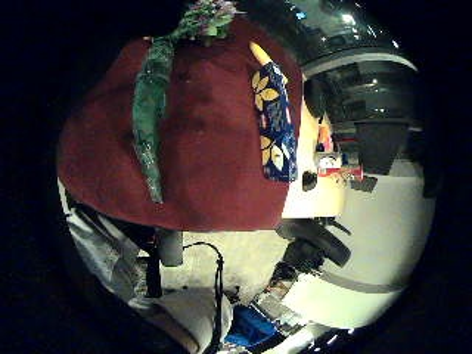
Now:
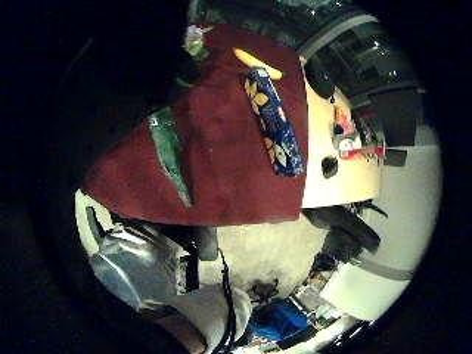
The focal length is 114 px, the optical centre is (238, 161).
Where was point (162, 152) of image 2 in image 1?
[142, 117]
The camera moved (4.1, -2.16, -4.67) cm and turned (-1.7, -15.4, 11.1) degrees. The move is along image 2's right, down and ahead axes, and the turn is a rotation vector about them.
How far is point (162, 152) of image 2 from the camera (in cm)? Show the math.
Same point in image 1: (142, 117)
Lens distortion: too large to triangulate
Depth ≈ 18.2 cm
